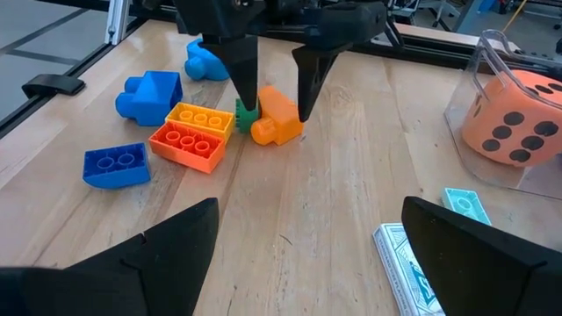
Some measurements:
Q1. Need the farther of the surface at <341, 264> and the surface at <60, 36> from the camera.
A1. surface at <60, 36>

Q2. Give an estimate of the distance between the surface at <341, 264> and the surface at <191, 29>. Answer in centimeters. Leave out the unit.
A2. 20.5

Q3. What's the distance to the surface at <111, 169> from the camera position? Answer in centimeters. Leave out the unit.
A3. 23.8

Q4. Work out which of the surface at <191, 29> and the surface at <194, 194> is closer to the camera.
A4. surface at <191, 29>

Q5. How far is the surface at <390, 223> from where the picture was taken? Answer in centimeters. Leave out the unit.
A5. 25.7

Q6. I want to know how far the surface at <437, 195> is from the camera. Answer in centimeters. Leave out the unit.
A6. 28.7

